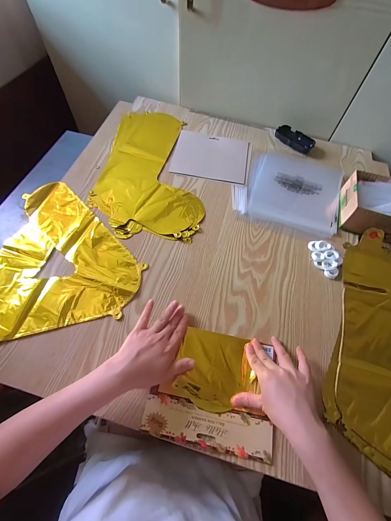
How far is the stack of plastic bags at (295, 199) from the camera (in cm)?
60.0
